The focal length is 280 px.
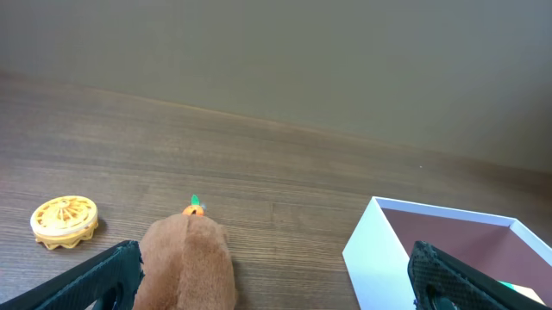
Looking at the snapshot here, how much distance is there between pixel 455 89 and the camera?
0.621 m

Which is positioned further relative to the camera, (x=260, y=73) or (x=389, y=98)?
(x=389, y=98)

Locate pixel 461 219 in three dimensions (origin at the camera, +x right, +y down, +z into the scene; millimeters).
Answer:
(209, 72, 315)

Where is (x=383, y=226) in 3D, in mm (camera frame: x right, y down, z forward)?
(98, 65, 259)

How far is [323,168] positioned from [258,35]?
278 millimetres

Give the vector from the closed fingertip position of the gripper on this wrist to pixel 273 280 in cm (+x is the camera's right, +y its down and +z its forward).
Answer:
(-0.3, 9.2, 18.6)

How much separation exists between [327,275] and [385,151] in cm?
40.2

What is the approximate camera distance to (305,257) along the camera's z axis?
12.46 inches

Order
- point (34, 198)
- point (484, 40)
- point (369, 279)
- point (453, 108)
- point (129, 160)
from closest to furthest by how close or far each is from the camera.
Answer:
1. point (369, 279)
2. point (34, 198)
3. point (129, 160)
4. point (484, 40)
5. point (453, 108)

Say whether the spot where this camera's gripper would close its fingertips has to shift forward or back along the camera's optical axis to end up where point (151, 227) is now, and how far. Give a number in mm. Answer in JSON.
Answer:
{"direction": "forward", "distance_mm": 130}

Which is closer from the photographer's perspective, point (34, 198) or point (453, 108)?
point (34, 198)

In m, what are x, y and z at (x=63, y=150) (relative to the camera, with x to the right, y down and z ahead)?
(-0.286, -0.007, 0.370)

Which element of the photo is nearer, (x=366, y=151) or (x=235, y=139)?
(x=235, y=139)

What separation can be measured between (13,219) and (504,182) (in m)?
0.888

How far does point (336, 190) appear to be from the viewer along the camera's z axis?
1.469ft

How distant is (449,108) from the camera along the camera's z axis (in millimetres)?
644

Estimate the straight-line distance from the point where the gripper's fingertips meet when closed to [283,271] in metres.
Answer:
0.217

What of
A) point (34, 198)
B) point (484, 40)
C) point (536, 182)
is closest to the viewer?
point (34, 198)

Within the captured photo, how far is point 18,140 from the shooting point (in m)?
0.365

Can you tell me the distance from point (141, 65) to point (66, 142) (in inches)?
8.75

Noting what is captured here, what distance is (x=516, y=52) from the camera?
1.922 ft

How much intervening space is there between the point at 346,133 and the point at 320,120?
7.3 cm

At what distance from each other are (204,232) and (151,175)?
19.4cm

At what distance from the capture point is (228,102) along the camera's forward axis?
0.594 meters

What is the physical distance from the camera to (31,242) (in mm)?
253

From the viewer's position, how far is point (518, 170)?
0.749m

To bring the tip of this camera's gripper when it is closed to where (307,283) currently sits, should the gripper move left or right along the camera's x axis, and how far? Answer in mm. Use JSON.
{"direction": "right", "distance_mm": 32}
